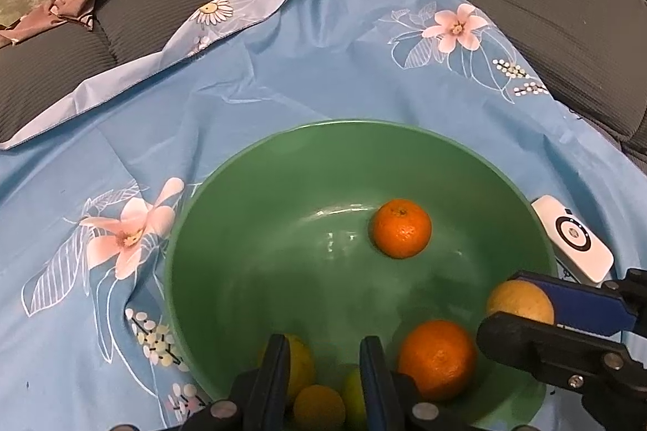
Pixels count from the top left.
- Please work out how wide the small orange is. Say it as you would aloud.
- Four centimetres.
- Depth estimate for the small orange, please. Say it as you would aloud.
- Twenty-two centimetres.
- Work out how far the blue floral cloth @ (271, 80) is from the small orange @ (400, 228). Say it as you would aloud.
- Thirty-two centimetres.
